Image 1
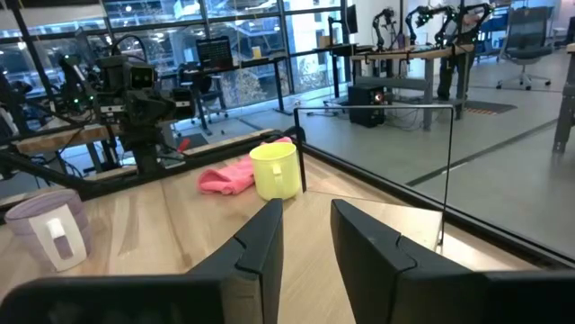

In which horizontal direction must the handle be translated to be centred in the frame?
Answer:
right
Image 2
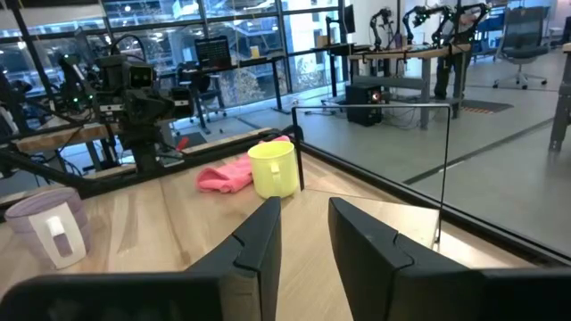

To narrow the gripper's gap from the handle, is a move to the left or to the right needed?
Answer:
left
